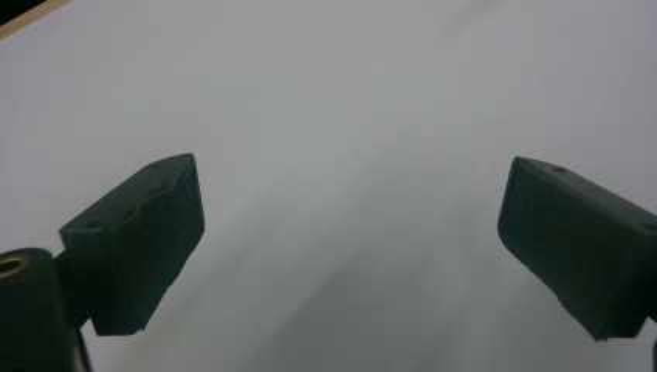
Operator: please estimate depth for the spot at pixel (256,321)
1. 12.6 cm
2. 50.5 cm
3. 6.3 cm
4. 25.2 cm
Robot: 1
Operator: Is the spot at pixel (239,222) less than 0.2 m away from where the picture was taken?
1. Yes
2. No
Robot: 1
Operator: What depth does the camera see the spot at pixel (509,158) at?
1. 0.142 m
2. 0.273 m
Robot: 1
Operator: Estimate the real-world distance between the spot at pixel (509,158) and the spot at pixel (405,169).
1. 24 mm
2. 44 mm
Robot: 2
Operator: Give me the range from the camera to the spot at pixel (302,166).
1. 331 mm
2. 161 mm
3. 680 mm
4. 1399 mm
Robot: 2
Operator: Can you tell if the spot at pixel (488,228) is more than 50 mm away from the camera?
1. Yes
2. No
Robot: 1
